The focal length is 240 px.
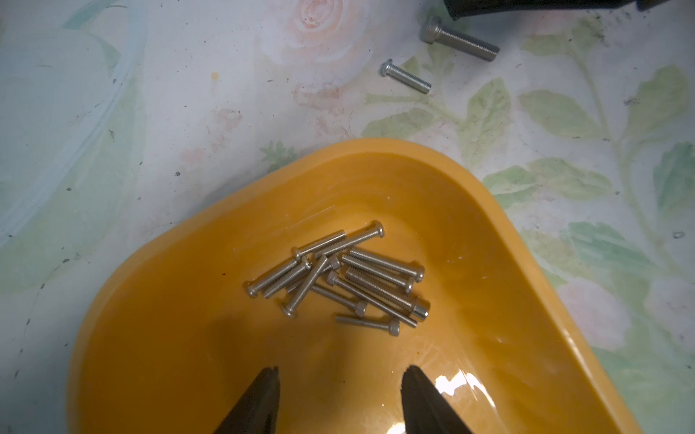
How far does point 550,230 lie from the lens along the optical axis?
14.1 centimetres

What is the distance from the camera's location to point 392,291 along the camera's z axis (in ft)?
0.45

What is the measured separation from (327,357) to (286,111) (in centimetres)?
14.8

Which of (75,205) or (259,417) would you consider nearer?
(259,417)

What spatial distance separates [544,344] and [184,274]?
146mm

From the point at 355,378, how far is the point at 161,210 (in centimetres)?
15.7

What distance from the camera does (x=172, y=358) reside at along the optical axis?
12.1cm

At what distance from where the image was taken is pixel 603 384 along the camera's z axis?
0.07 metres

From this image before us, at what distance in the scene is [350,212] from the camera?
14.1 cm

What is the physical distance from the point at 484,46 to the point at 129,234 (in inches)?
10.19

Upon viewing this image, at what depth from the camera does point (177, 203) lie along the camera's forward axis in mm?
161

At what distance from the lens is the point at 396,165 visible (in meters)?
0.10

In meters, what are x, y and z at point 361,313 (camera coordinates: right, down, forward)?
(0.012, 0.043, 0.136)

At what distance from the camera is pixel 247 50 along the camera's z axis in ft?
0.57

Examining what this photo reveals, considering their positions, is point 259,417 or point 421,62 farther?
point 421,62

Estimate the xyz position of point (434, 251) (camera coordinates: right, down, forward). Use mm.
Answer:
(52, 10, 135)

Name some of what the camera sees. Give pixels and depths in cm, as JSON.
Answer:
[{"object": "dozen screws", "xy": [338, 278], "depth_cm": 14.2}]
